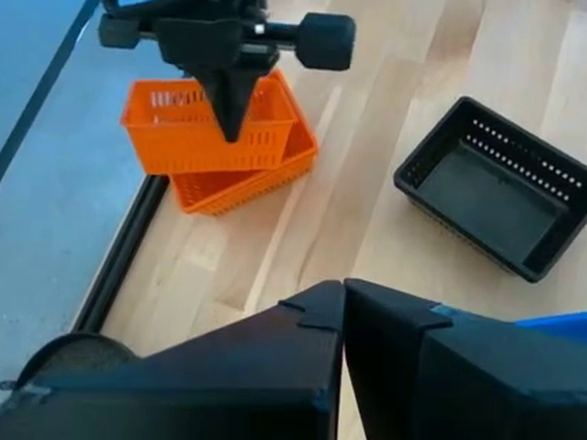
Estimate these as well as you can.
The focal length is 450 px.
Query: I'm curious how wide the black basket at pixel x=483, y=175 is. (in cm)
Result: 16.4 centimetres
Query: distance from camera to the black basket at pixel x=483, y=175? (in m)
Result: 0.488 metres
